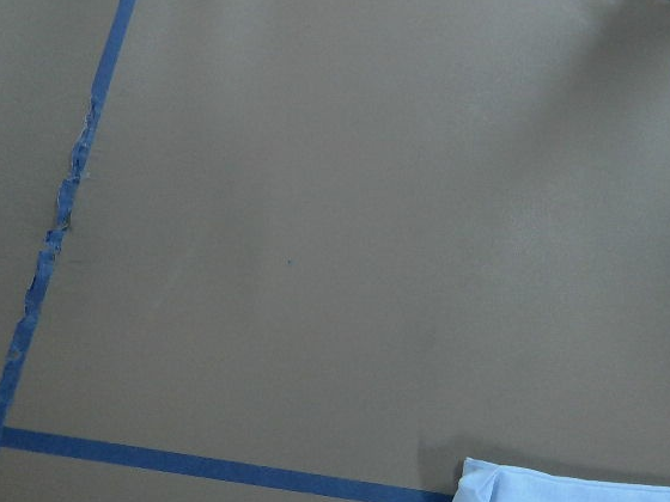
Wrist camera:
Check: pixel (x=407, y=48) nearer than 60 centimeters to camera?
yep
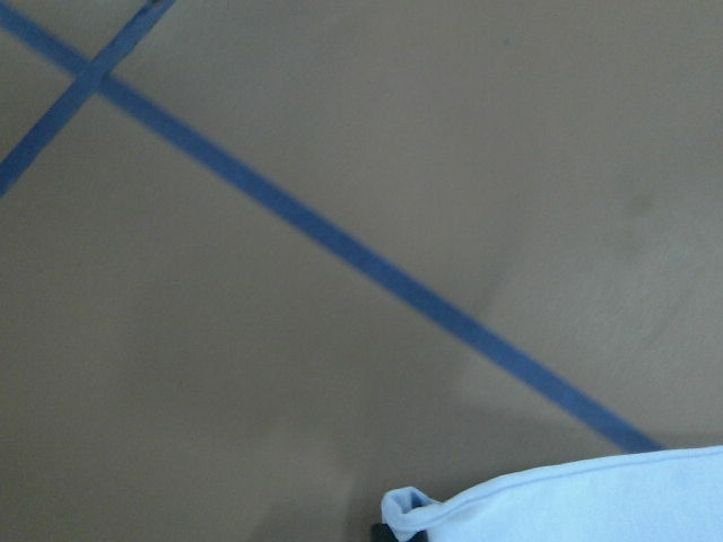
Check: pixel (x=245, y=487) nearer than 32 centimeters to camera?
yep
